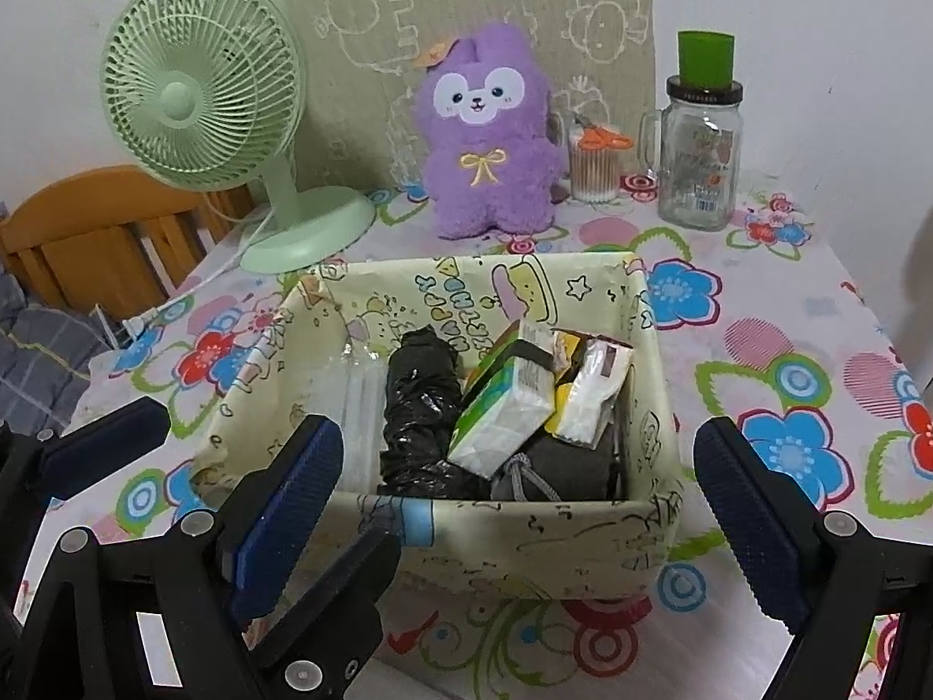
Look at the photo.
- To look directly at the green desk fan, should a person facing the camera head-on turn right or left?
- right
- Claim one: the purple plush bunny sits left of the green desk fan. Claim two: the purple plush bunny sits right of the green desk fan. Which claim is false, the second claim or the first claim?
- the first claim
